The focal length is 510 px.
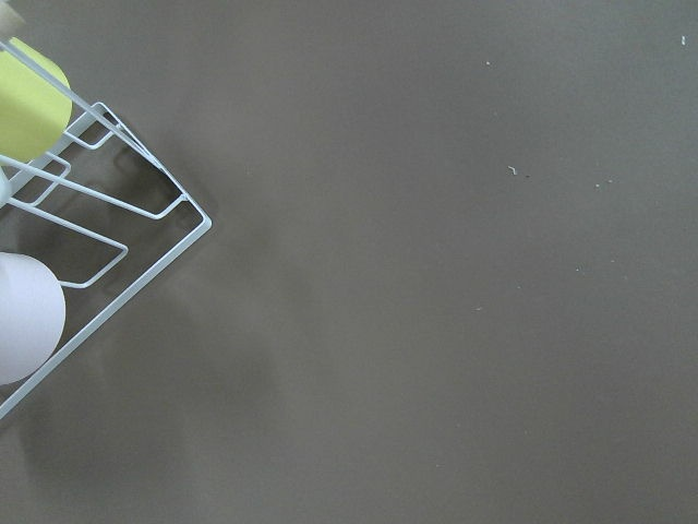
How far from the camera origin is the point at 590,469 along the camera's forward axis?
0.340 metres

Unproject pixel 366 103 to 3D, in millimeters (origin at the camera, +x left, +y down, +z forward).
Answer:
(-13, -125, 392)

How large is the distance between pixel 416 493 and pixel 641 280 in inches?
8.51

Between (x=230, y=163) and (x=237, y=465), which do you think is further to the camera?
(x=230, y=163)

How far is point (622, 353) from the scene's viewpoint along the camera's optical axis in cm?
34.9

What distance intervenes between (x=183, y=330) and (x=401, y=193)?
7.59 inches

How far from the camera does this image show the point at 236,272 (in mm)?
383

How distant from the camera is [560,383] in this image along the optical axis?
350 millimetres

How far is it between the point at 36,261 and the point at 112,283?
0.085 meters

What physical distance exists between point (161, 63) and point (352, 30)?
15.7 cm

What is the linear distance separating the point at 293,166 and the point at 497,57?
17.7 centimetres

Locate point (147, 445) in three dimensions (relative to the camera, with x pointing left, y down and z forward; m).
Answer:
(0.148, 0.133, 0.372)

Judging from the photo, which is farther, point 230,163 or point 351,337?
point 230,163

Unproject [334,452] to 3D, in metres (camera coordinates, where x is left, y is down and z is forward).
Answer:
(0.011, 0.132, 0.358)

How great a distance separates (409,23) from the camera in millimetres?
398

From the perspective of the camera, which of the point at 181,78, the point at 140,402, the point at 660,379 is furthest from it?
the point at 181,78

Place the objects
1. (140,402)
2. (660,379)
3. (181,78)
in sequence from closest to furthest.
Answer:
(660,379), (140,402), (181,78)

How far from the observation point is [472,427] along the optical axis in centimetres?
35.1

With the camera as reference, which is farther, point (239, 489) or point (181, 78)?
point (181, 78)

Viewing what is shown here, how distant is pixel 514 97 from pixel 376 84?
0.342 ft

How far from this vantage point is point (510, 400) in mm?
352

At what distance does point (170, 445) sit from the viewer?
37.0cm

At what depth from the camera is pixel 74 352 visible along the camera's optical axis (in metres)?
0.387
